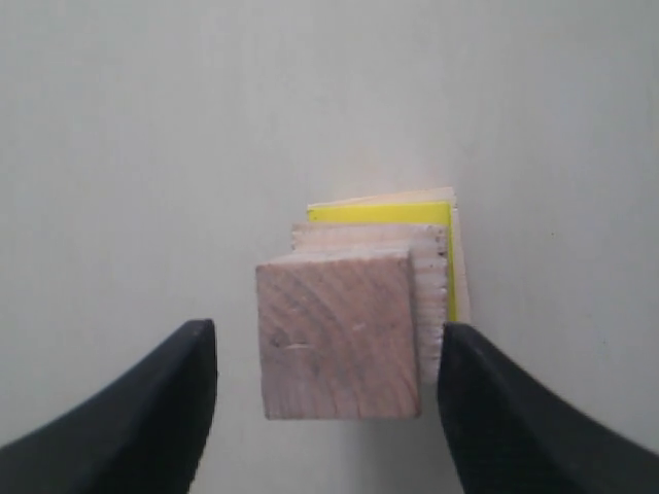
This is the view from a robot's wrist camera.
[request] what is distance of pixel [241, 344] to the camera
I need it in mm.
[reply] about 365 millimetres
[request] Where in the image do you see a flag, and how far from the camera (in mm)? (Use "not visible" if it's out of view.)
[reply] not visible
